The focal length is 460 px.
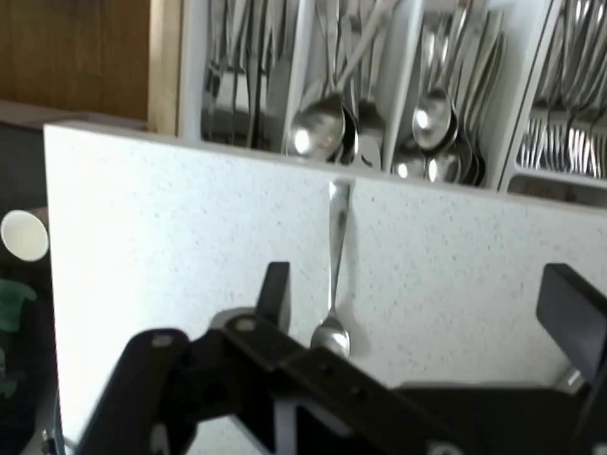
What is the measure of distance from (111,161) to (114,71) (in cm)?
112.0

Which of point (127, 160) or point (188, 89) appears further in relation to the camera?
point (188, 89)

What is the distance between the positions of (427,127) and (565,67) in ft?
0.503

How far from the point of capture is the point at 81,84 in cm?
144.2

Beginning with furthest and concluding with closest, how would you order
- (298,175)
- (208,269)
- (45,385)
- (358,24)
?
(45,385), (358,24), (208,269), (298,175)

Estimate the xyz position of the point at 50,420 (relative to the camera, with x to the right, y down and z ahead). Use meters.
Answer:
(-0.429, 0.329, 0.810)

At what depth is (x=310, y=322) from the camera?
1.509 ft

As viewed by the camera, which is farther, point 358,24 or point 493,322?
point 358,24

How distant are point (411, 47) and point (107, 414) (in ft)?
1.568

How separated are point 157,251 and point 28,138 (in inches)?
24.55

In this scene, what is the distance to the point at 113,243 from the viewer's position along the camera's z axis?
1.538 ft

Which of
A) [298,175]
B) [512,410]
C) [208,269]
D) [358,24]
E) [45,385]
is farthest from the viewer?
[45,385]

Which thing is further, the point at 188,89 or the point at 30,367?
the point at 30,367

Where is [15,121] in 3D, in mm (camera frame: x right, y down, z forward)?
(-587, -218, 978)

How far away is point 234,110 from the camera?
55.1cm

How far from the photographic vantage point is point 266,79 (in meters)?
0.536

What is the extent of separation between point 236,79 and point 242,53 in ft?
0.098

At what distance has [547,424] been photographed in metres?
0.084

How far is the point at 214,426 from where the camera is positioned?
0.533 m

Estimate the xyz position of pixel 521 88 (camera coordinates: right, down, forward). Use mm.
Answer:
(222, -141, 461)

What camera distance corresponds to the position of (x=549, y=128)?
1.590ft

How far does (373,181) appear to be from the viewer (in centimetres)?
40.3

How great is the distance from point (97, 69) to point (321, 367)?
1548 mm
